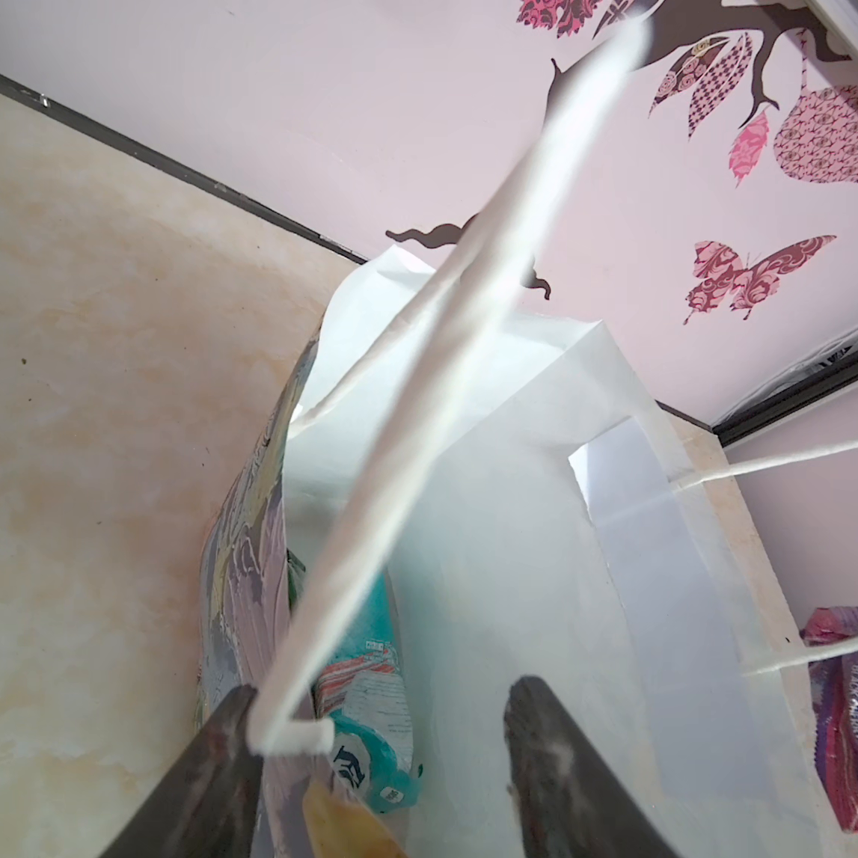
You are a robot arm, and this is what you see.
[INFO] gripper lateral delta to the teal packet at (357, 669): 1.2 cm to the left
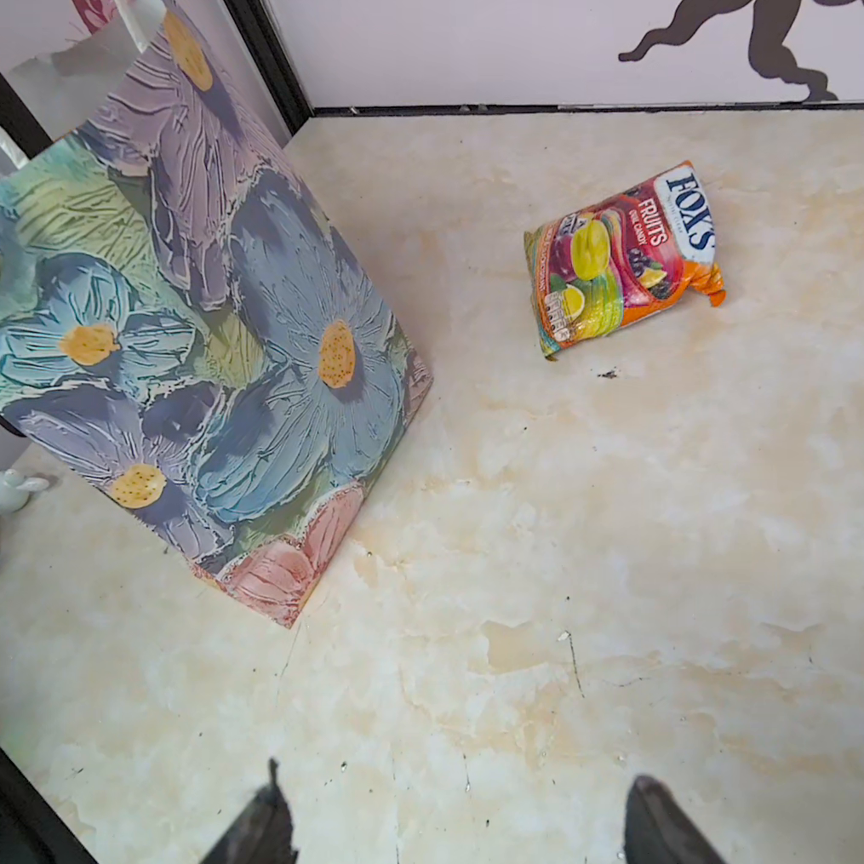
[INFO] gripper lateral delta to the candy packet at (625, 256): 12.7 cm to the right
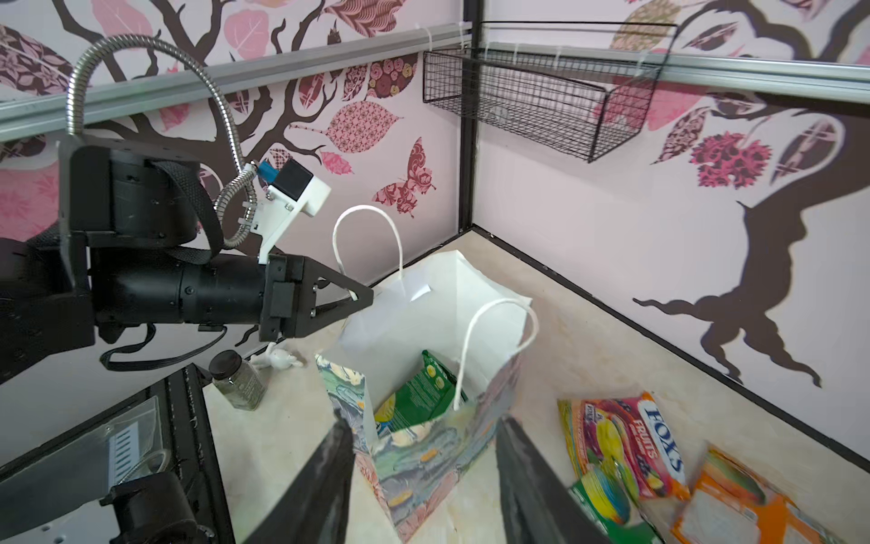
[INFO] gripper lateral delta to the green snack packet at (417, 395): 0.3 cm to the left
